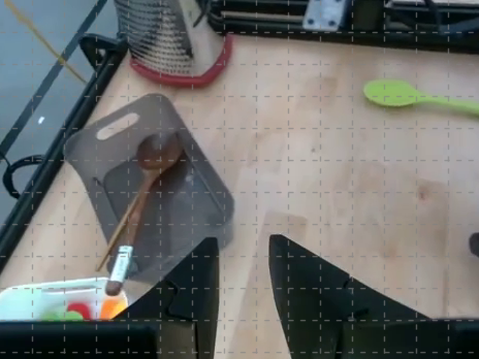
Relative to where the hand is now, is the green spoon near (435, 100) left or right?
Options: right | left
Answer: right
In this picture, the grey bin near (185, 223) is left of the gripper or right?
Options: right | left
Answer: left
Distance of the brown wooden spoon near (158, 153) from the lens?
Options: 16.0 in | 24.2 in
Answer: 16.0 in
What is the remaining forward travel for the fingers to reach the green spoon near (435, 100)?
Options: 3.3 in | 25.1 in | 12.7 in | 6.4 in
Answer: 12.7 in
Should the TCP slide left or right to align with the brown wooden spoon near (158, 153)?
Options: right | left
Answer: left
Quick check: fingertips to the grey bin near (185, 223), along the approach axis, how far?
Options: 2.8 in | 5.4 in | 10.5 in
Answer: 10.5 in
